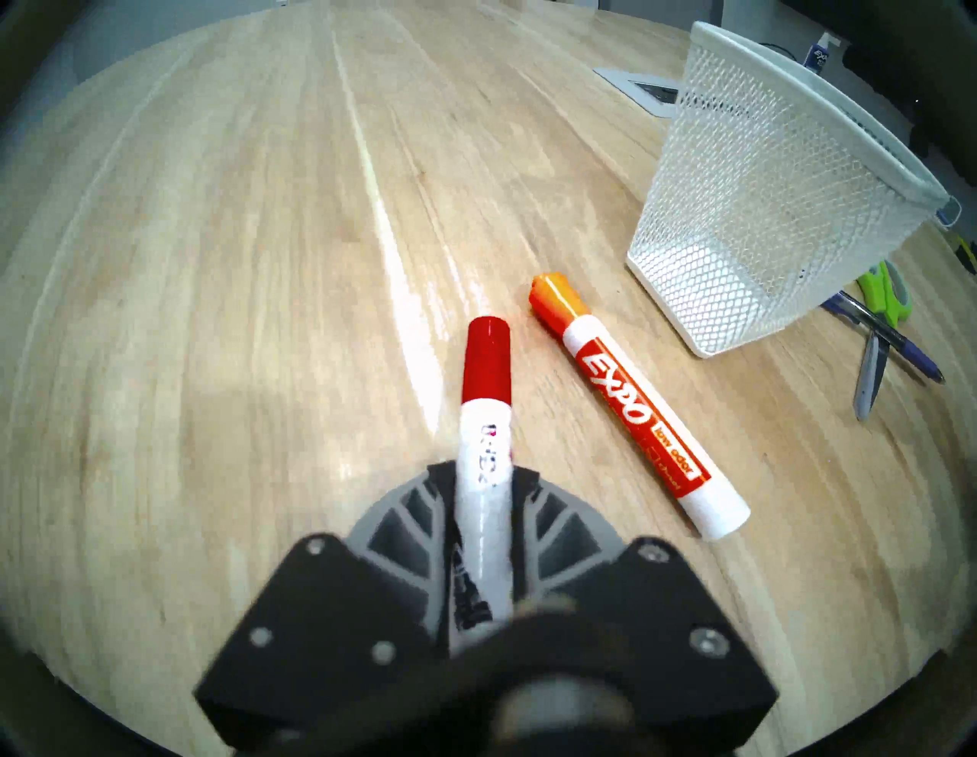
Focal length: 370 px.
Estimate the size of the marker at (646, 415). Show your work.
True size: about 11.9 cm
Edges: (541, 275), (732, 531)
Apparent size = sqrt((732 - 541)^2 + (531 - 275)^2) = 319 px
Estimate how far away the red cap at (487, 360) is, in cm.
12.9
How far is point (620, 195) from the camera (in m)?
0.226
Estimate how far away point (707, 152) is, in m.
0.119
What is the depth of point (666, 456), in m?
0.125
